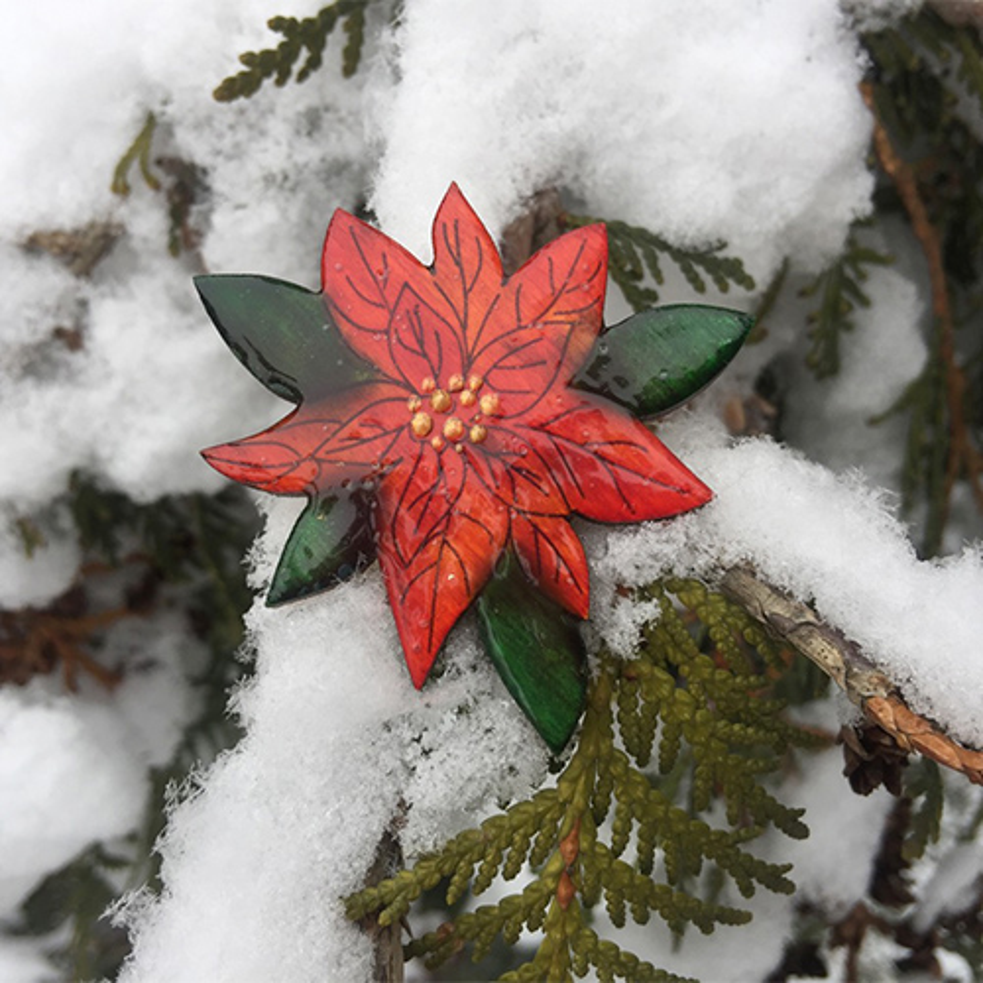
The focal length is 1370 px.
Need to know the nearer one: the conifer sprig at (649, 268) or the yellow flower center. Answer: yellow flower center
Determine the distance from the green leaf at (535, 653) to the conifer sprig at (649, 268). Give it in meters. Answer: 0.052
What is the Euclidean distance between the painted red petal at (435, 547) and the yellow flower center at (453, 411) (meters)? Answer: 0.014
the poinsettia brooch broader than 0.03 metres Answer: Yes.
